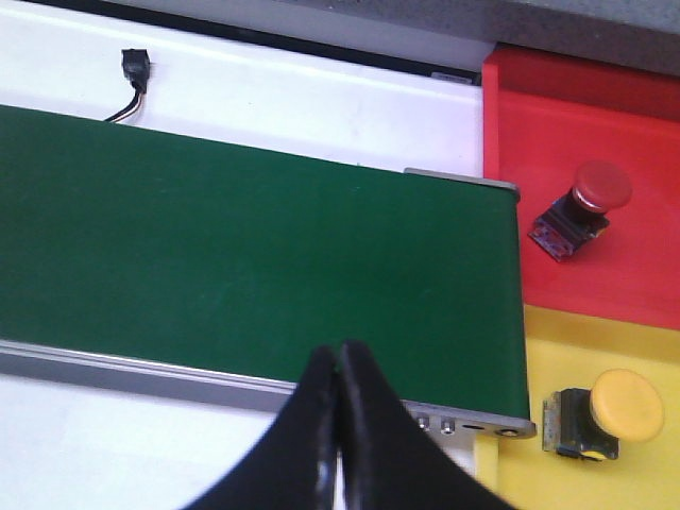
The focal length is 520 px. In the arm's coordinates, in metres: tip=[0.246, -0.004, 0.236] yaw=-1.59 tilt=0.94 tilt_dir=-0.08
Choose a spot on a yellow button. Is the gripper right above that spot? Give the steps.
Yellow button: at (606, 412)
Spot straight below the gripper: below the image
Gap right in the image ~ 0.147 m
Gap up in the image ~ 0.039 m
Image right, in the arm's axes = (cos(yaw), sin(yaw)) = (cos(-1.59), sin(-1.59)) = (-0.019, -1.000)
Image up, in the arm's axes = (-sin(yaw), cos(yaw)) = (1.000, -0.019)
Move = gap right * image right + gap up * image up = 0.147 * (-0.019, -1.000) + 0.039 * (1.000, -0.019) = (0.036, -0.148) m
Target = tip + move = (0.246, -0.004) + (0.036, -0.148) = (0.282, -0.152) m
Distance to move = sqrt(0.036**2 + (-0.148)**2) = 0.152 m
Lined up (within 0.02 m)? 0.152 >= 0.02, so no
